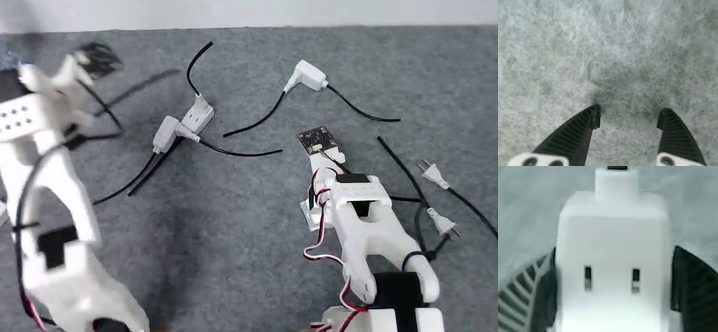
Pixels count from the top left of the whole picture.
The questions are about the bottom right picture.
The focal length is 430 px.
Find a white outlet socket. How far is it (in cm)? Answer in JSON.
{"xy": [610, 296], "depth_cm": 11.5}
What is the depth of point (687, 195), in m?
0.244
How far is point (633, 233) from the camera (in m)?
0.111
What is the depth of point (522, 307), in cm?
10.0
